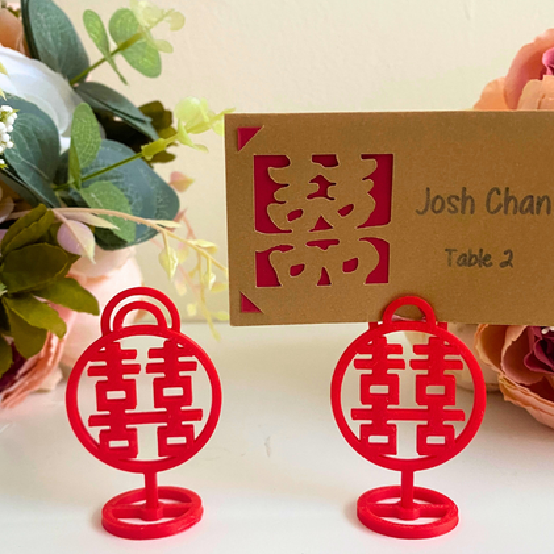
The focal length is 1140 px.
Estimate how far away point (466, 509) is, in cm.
27.2
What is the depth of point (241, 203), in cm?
25.9
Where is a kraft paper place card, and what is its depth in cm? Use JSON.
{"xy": [417, 216], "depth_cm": 26.0}
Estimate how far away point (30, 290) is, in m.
0.305
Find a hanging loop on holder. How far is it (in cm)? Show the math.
Position in the image: (140, 304)
Edge pixels: (103, 311), (175, 308)
Apparent size = sqrt((175 - 103)^2 + (311 - 308)^2) = 72 px
Actual size ≈ 1.7 cm
Depth = focal length * actual size / apparent size = 1140 * 1.7 / 72 = 26.9 cm
